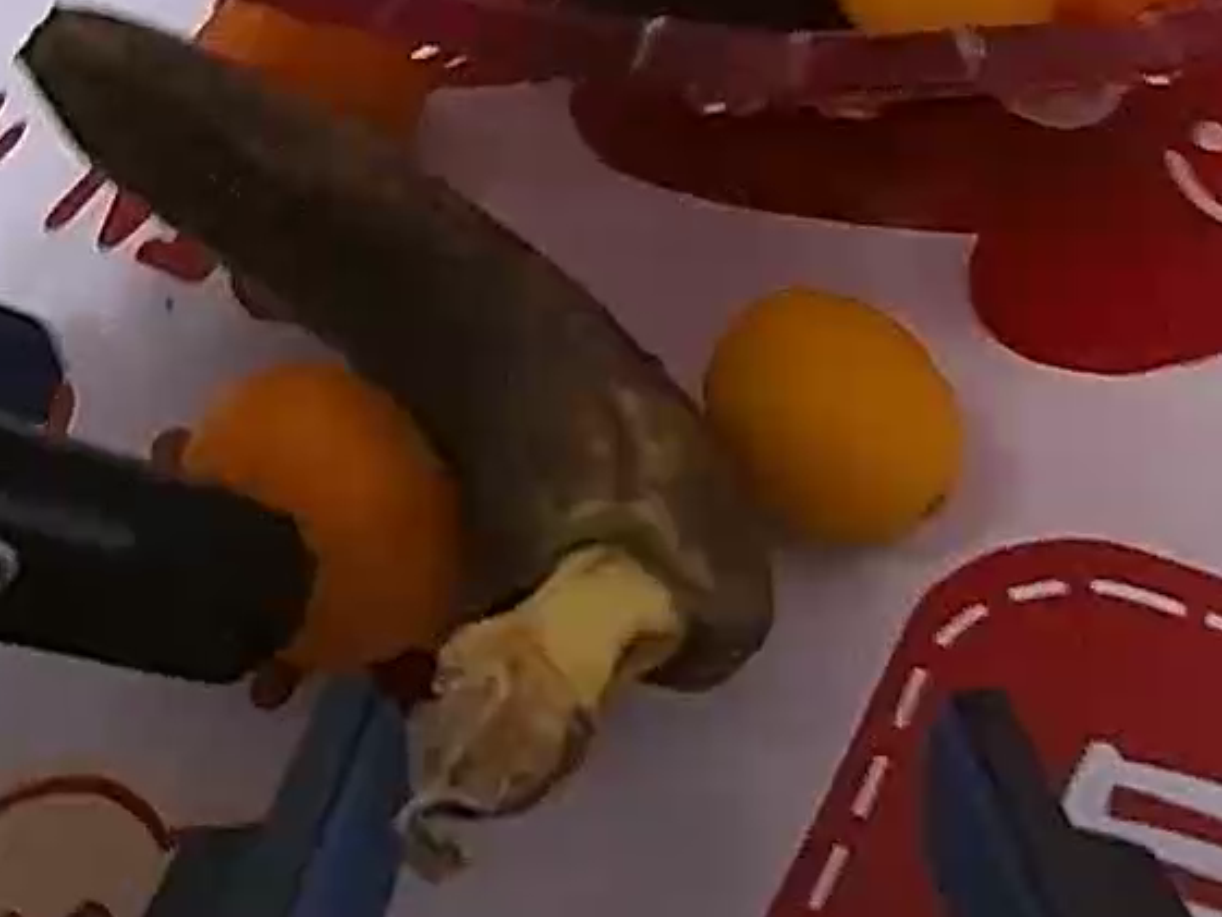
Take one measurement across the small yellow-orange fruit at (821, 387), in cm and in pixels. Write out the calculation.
Actual span: about 3.6 cm
Opposite edges: (766, 296), (909, 534)
Apparent span = sqrt((909 - 766)^2 + (534 - 296)^2) = 278 px
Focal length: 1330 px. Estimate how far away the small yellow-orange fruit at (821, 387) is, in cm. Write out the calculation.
Distance from the camera = focal length * actual span / apparent span = 1330 * 3.6 / 278 = 17.2 cm
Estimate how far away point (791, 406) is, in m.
0.168
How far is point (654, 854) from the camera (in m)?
0.158
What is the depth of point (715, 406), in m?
0.174
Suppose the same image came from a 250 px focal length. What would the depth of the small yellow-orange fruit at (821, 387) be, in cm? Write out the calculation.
Distance from the camera = focal length * actual span / apparent span = 250 * 3.6 / 278 = 3.2 cm
